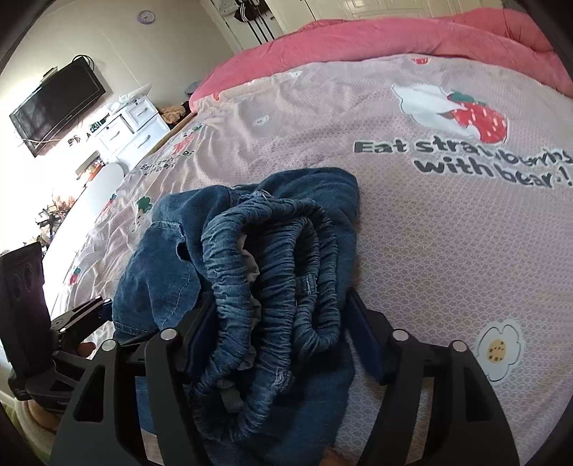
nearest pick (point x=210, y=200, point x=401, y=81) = point x=210, y=200
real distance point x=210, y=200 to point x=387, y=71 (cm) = 37.8
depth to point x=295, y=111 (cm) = 30.8
